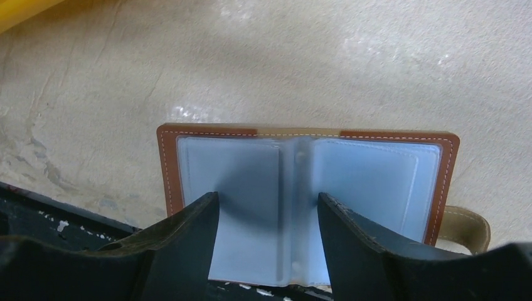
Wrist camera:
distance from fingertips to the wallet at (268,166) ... 2.0 cm
